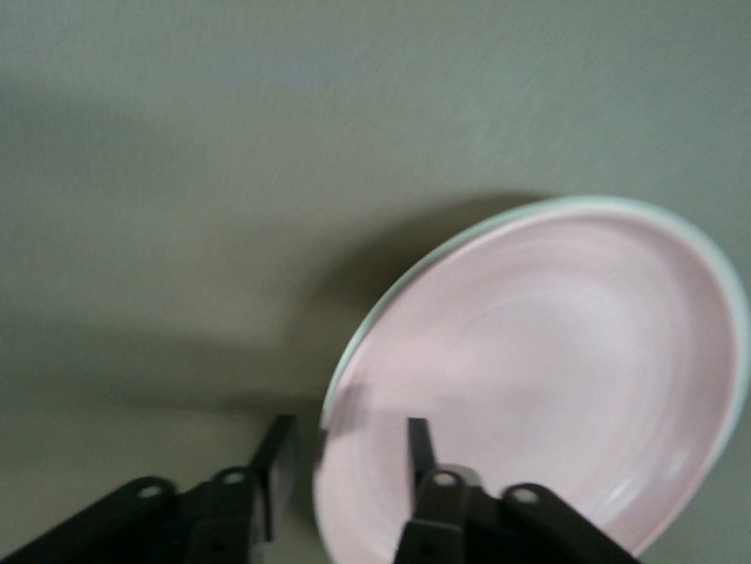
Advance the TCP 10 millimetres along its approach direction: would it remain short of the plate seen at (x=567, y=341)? yes
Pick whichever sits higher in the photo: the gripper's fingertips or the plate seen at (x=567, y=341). The plate seen at (x=567, y=341) is higher in the photo.
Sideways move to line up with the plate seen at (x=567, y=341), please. Close to 9.0 centimetres to the right.
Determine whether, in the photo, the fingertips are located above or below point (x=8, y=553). The fingertips appear above point (x=8, y=553) in the photo.
